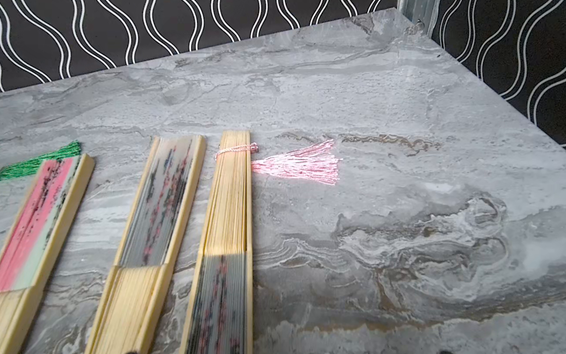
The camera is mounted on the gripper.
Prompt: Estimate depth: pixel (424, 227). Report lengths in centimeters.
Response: It's roughly 17.1 cm from the lens.

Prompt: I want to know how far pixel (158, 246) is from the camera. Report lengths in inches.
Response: Maybe 6.9 in.

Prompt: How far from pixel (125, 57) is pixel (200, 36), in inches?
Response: The distance is about 3.9 in.

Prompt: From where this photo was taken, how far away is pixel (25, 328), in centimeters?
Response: I'd say 15.4 cm.

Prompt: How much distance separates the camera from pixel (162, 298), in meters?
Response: That's 0.157 m.

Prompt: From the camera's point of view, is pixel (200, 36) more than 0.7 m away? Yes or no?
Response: no

